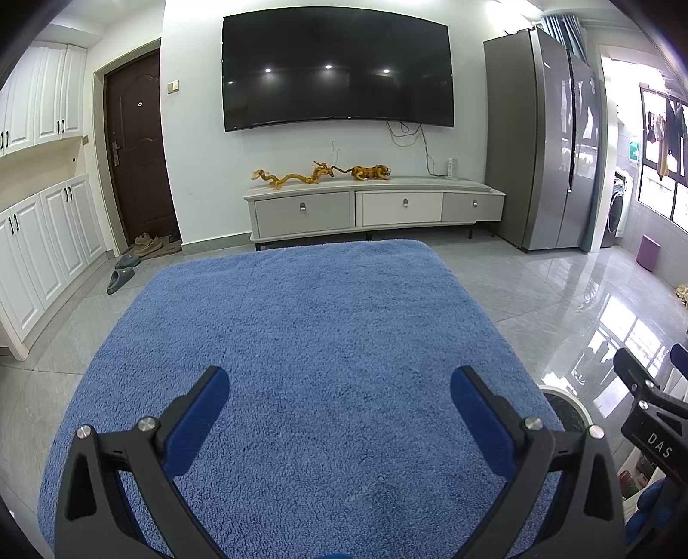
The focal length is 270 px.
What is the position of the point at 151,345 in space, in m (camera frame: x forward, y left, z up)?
(0.294, 0.264, -0.078)

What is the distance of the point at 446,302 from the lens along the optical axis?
0.36 metres

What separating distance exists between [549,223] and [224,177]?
234.7 centimetres

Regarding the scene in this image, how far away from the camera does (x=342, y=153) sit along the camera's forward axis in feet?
5.23

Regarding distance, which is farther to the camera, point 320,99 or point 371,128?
point 371,128

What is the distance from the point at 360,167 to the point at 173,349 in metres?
1.58

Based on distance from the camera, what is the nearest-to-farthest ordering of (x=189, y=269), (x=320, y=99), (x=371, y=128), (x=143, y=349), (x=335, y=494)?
1. (x=335, y=494)
2. (x=143, y=349)
3. (x=189, y=269)
4. (x=320, y=99)
5. (x=371, y=128)

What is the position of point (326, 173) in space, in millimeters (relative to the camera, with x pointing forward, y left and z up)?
(1552, 90, 730)

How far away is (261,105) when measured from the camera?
127.8 cm

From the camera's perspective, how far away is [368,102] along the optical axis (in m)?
1.39

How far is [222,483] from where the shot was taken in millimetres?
158

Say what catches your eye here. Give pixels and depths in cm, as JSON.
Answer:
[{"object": "blue towel", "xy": [310, 344], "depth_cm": 30.3}]

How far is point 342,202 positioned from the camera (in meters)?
1.50

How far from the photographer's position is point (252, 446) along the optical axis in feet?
0.63

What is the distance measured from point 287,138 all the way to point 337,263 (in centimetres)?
142.1

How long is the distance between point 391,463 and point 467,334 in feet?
0.61

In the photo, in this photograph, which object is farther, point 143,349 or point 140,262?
point 140,262

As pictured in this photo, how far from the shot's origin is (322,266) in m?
0.45
